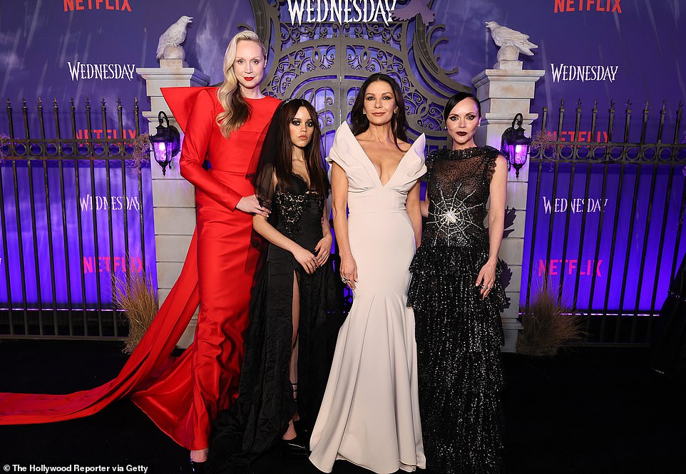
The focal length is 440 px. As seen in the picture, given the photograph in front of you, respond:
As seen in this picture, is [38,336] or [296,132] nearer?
[296,132]

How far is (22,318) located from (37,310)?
0.22m

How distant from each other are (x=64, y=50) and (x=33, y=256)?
7.14ft

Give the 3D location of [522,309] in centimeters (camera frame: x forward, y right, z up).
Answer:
(418, 170, -69)

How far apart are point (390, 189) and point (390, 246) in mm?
292

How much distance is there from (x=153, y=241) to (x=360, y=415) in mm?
3331

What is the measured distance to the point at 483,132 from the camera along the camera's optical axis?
378 centimetres

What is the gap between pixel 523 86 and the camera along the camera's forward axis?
3.60 m

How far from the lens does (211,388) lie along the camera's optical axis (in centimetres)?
247

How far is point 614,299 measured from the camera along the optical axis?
471 cm

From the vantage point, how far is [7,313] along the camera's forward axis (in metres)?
4.58

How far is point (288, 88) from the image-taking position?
390cm

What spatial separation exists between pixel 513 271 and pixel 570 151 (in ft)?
4.83

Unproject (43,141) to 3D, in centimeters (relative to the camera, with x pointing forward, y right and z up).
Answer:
(380, -259, 82)

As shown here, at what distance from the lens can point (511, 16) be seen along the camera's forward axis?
4.25m

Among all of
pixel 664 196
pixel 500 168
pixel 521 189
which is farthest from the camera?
pixel 664 196

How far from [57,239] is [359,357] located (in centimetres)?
405

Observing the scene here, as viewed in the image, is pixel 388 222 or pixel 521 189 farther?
pixel 521 189

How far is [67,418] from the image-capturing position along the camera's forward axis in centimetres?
272

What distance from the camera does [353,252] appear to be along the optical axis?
229cm

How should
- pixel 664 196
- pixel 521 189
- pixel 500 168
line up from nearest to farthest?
1. pixel 500 168
2. pixel 521 189
3. pixel 664 196

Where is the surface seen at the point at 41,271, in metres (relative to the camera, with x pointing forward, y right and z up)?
(4.73, -3.23, -0.37)

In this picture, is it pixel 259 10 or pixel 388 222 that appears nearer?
pixel 388 222
